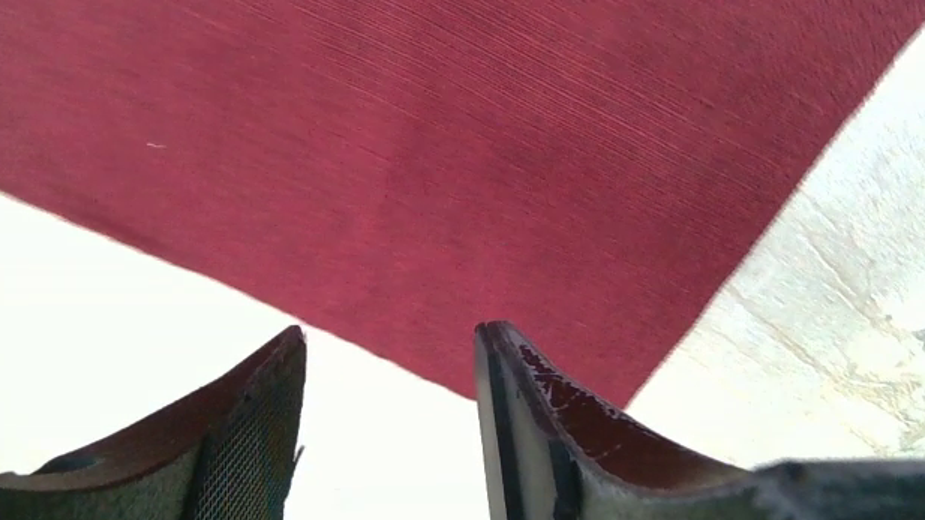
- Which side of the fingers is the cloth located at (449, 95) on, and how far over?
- 12 millimeters to the right
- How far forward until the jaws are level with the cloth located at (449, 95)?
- 65 millimeters
